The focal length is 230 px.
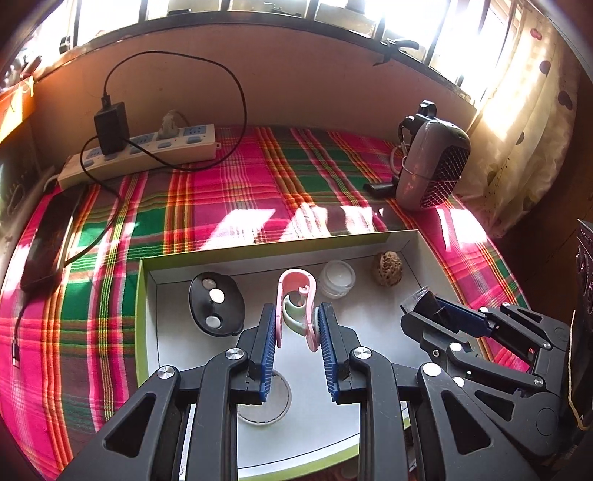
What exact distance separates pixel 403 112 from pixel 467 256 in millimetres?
349

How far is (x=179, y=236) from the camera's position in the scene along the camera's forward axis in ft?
0.62

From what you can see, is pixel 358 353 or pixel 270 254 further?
pixel 270 254

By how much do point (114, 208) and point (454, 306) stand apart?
1.110 ft

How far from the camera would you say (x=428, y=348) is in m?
0.12

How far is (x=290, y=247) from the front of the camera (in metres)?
0.17

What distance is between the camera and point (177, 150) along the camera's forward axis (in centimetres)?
24.1

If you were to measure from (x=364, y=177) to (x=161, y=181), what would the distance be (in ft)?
0.92

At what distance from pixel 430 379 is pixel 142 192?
0.975 feet

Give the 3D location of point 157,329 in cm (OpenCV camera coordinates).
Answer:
(-9.9, 5.6, 13.4)

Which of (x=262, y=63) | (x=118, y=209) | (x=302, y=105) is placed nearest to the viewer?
(x=118, y=209)

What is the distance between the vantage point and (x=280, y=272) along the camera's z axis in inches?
7.23

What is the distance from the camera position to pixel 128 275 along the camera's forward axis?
154 millimetres

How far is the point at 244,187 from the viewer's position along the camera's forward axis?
9.62 inches

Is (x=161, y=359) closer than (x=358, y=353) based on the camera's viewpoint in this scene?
No

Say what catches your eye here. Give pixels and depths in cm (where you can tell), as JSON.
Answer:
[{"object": "walnut", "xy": [387, 263], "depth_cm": 18.1}, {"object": "pink clip", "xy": [297, 296], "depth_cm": 12.8}, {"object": "power strip", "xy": [176, 151], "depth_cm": 24.1}, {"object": "shallow white tray", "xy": [371, 248], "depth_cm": 20.3}, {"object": "black oval case", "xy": [217, 309], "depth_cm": 13.7}, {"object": "small clear jar", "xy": [336, 278]}]

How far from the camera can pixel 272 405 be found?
97mm

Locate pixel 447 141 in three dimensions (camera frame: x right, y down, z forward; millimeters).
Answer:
(172, -125, 197)
